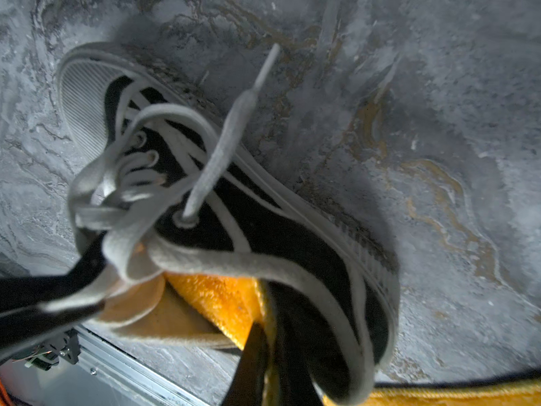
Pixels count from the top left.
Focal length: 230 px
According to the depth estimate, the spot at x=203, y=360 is 245 mm from the camera.
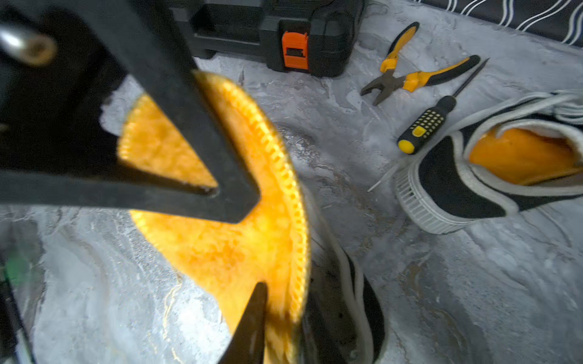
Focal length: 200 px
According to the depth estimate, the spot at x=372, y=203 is 238 mm from the camera.
